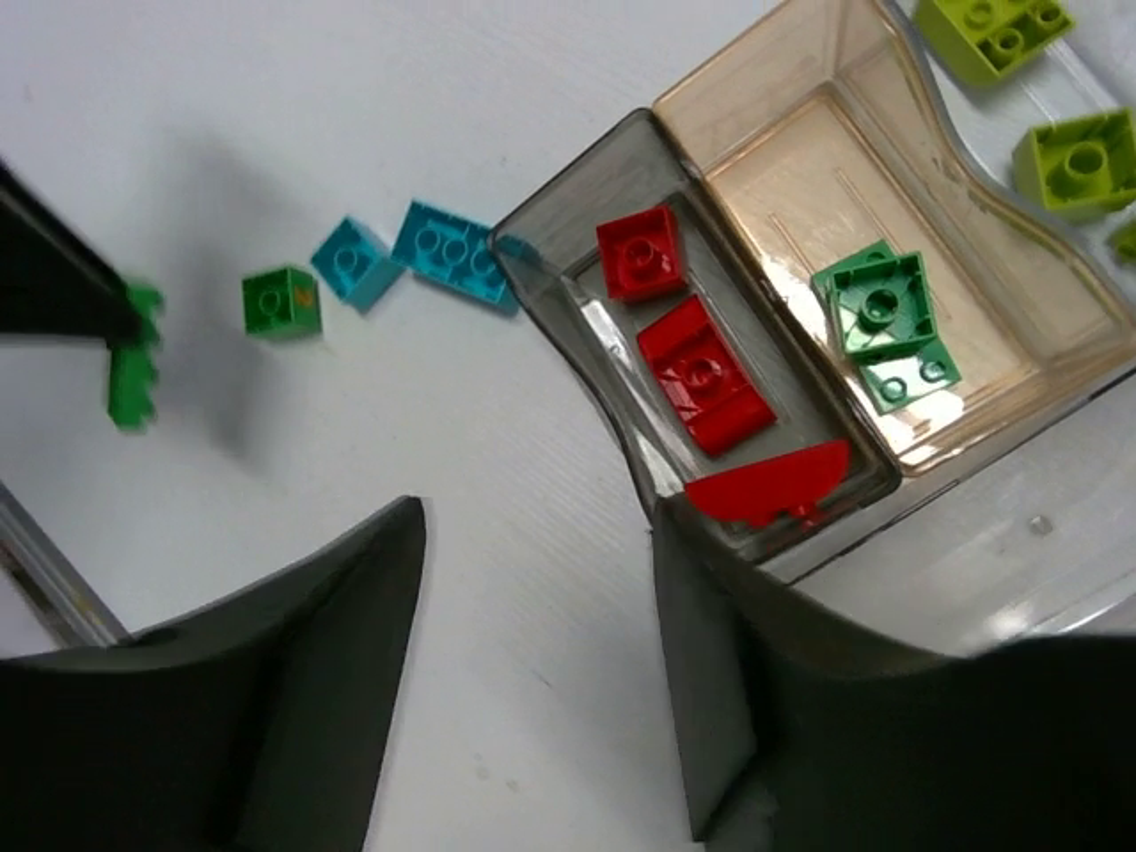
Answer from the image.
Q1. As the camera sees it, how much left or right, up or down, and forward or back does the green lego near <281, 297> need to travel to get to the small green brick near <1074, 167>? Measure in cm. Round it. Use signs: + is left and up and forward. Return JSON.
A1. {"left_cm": -33, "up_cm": 3, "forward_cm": -10}

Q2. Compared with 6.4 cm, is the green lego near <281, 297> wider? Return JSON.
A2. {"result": false}

